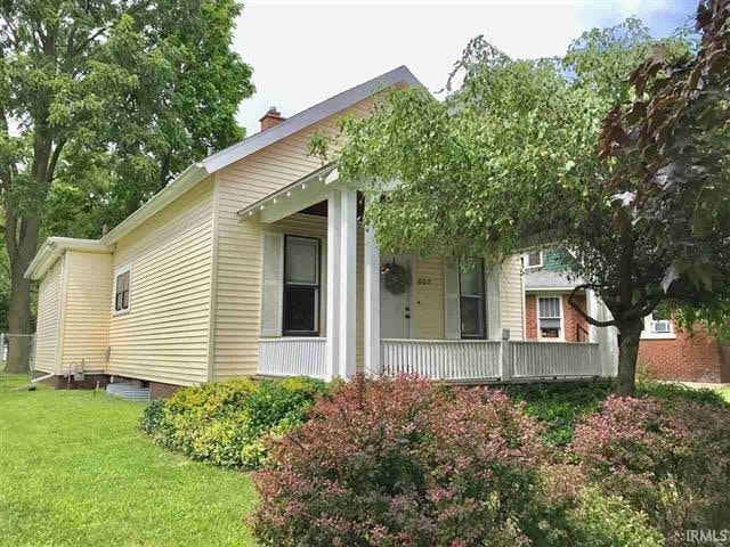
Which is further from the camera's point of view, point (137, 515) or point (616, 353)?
point (616, 353)

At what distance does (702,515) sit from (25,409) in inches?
448

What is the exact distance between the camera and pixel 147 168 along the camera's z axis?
1936cm

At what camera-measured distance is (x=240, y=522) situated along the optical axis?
443 cm

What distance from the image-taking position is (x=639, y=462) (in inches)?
144

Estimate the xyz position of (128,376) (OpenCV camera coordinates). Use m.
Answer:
(-5.76, 2.51, 13.84)

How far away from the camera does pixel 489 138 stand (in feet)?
19.6

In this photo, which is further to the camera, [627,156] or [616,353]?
[616,353]

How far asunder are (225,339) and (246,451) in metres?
3.62

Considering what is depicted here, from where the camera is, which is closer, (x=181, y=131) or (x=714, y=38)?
(x=714, y=38)

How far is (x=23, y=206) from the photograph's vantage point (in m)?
19.1

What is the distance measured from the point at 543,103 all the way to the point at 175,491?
5160 mm

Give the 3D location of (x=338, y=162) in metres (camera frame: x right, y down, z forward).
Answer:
(-0.35, -1.45, 7.42)

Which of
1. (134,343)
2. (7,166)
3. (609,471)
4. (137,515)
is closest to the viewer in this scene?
(609,471)

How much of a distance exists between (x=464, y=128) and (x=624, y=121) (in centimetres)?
362

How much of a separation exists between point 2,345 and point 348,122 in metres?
21.3

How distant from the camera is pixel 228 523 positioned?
4.42 m

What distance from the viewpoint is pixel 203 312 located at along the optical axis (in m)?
9.83

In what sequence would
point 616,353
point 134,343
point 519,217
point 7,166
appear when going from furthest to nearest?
1. point 7,166
2. point 134,343
3. point 616,353
4. point 519,217

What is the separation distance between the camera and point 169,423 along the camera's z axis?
7.80m

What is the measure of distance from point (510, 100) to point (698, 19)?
3385 mm

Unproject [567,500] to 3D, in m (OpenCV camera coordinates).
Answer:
(1.13, 1.27, 3.19)

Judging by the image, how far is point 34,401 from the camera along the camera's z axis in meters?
12.1
